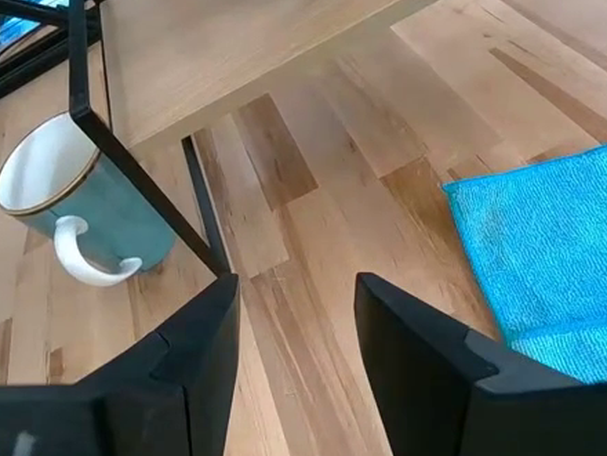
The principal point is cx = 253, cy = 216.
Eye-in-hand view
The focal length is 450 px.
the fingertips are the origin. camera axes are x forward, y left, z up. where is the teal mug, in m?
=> [0.181, 0.139, 0.034]
